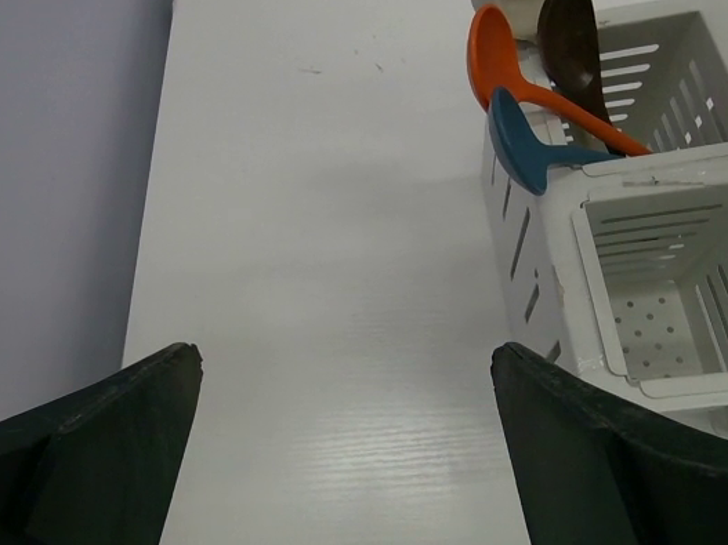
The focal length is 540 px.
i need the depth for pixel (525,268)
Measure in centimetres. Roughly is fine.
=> Its depth is about 26 cm.
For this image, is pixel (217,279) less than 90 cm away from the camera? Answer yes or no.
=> Yes.
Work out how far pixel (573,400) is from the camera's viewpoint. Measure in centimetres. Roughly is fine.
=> Estimated at 10 cm.
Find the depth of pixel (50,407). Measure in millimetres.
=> Roughly 97 mm from the viewpoint.
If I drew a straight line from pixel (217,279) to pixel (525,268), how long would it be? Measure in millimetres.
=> Estimated: 209 mm.
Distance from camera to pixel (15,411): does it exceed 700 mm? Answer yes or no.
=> No.
